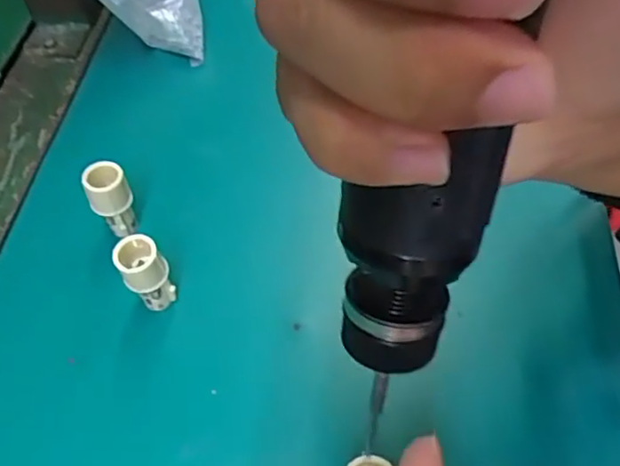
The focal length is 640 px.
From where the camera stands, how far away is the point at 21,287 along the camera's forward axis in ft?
1.042

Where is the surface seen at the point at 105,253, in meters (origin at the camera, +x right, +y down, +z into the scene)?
(-0.104, 0.011, 0.325)

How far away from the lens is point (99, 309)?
1.009ft

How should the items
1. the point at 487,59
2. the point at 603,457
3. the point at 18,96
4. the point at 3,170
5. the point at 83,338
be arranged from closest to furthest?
the point at 487,59
the point at 603,457
the point at 83,338
the point at 3,170
the point at 18,96

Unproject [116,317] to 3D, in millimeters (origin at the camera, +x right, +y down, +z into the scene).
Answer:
(-91, 40, 304)

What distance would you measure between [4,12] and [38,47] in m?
0.157

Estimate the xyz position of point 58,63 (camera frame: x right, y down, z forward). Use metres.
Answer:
(-0.163, -0.110, 0.416)

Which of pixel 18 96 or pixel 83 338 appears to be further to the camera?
pixel 18 96

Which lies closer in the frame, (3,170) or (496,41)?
(496,41)

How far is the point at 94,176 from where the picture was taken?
0.308 metres

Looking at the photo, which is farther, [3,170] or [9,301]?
[3,170]

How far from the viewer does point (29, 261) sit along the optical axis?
326mm

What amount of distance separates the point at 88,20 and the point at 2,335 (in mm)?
229

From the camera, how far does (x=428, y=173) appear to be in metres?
0.114

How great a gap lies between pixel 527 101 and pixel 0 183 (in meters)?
0.325

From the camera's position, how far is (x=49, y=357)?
0.961ft

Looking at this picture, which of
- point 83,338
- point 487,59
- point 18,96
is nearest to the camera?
point 487,59

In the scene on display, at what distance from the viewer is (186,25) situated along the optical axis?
0.408 metres

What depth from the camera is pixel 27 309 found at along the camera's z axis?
12.19 inches

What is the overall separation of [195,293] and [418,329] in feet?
0.588

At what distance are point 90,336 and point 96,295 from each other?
0.073ft

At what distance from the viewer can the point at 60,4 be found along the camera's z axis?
0.424 metres

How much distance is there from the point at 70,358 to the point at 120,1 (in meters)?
0.209
